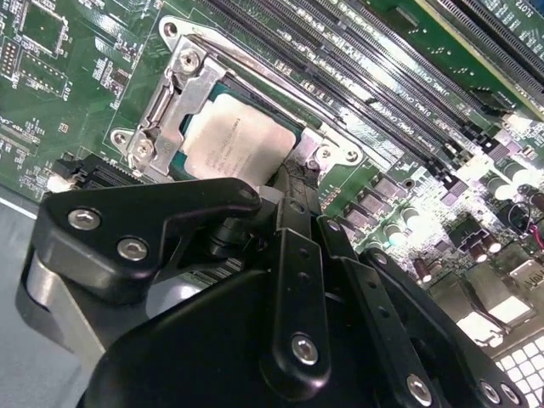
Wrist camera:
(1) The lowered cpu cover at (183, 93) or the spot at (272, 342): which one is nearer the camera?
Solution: the spot at (272, 342)
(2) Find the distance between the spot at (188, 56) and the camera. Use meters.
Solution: 0.134 meters
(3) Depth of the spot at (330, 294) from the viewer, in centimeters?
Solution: 9.4 centimeters
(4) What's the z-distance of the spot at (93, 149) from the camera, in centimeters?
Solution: 16.3 centimeters
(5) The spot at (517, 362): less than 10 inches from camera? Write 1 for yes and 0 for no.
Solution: 1
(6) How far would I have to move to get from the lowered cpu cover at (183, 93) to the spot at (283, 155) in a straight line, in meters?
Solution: 0.050 meters
